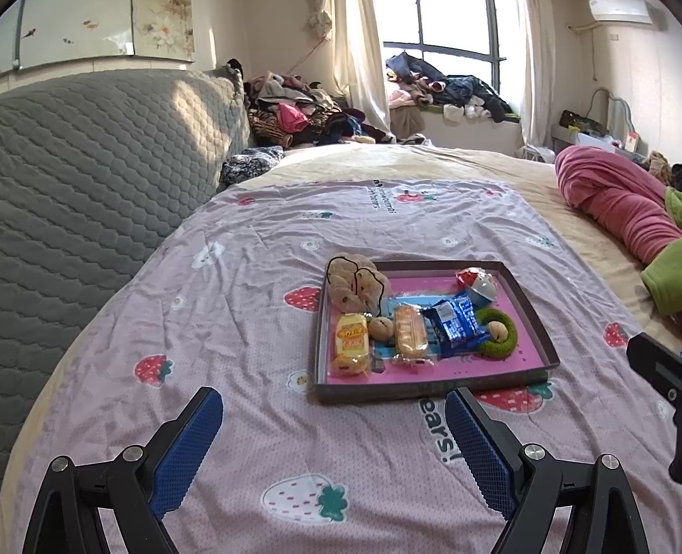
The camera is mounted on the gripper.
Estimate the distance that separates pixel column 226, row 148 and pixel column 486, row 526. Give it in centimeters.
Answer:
about 142.6 centimeters
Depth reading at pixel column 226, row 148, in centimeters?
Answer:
about 116.8 centimeters
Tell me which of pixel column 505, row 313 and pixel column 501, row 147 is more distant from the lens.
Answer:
pixel column 501, row 147
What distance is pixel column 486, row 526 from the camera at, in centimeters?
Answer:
about 16.5 centimeters
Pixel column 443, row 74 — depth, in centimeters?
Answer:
about 245.5 centimeters
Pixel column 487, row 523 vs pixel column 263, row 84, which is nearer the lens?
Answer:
pixel column 487, row 523
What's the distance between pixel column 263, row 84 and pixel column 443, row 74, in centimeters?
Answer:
about 195.7 centimeters
